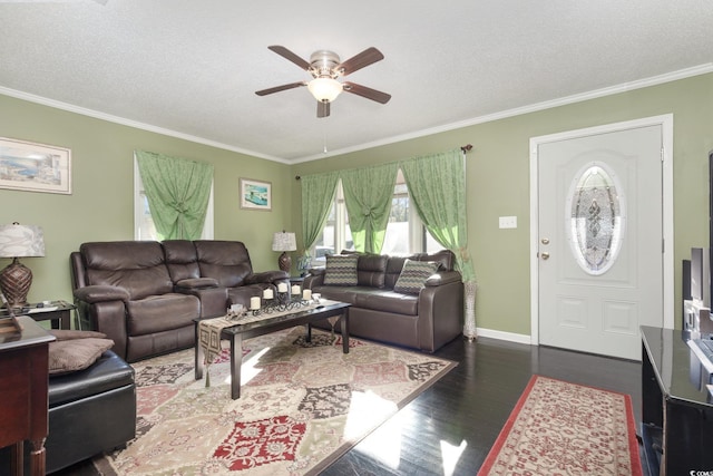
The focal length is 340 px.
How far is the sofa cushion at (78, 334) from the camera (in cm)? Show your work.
Endpoints: (53, 335), (106, 335)
True size: about 31.3 cm
Size in pixels = 106 - 53 = 53 px
Distance from the camera = focal length * true size / size in pixels = 340 * 31.3 / 53 = 200.8 cm
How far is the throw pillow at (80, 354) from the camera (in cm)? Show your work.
Endpoints: (48, 350), (113, 344)
True size: about 32.5 cm
Size in pixels = sqrt((113 - 48)^2 + (350 - 344)^2) = 65 px
Distance from the camera = focal length * true size / size in pixels = 340 * 32.5 / 65 = 170.0 cm
